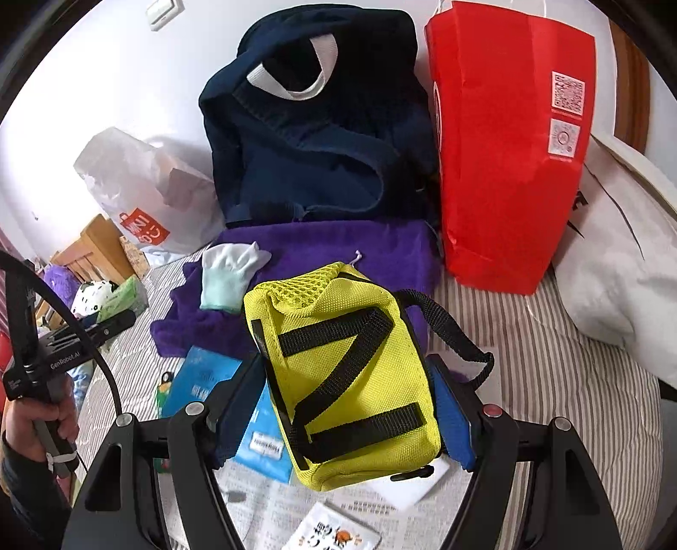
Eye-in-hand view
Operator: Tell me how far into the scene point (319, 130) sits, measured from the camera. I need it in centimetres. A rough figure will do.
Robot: 30 centimetres.
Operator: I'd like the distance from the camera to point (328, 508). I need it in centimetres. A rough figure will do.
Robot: 15 centimetres.
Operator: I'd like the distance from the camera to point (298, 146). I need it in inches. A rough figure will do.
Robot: 12 inches.
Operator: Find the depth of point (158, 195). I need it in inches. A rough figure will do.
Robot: 14 inches.
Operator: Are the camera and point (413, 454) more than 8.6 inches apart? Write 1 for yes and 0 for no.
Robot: 0
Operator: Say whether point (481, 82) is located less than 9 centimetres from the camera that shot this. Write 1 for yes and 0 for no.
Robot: 0
